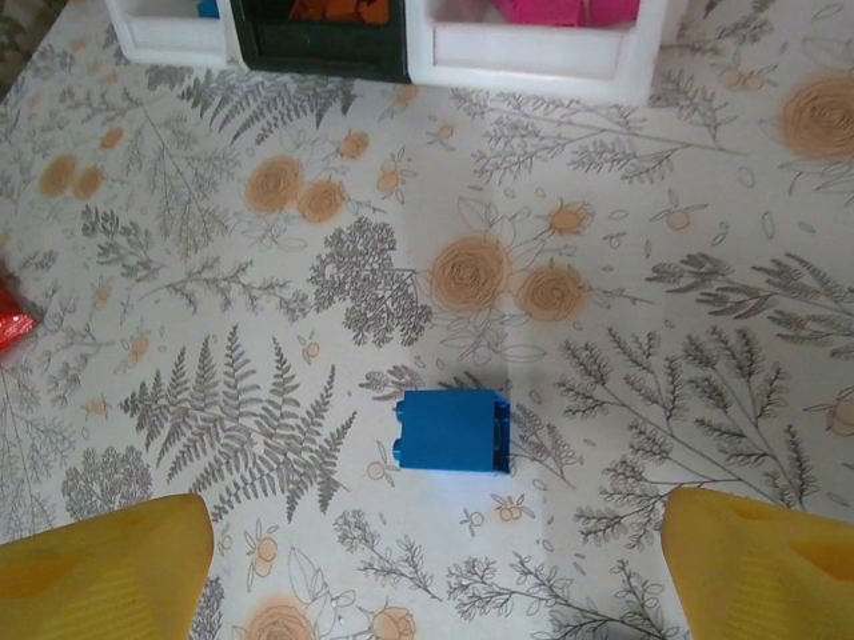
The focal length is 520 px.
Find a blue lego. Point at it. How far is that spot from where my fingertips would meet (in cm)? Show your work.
Where the fingertips would meet: at (437, 517), depth ≈ 9.3 cm
Blue lego: at (455, 430), depth ≈ 20.4 cm
Ahead = object depth - fingertip depth = 20.4 - 9.3 = 11.1 cm
Right of the fingertips ≈ 0.8 cm
Down from the fingertips ≈ 0.8 cm
Straight-line distance = √(ahead² + right² + down²) = √(11.1² + 0.8² + 0.8²) = 11.2 cm
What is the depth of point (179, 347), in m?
0.309
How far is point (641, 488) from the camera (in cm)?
20.4
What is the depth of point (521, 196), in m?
0.262
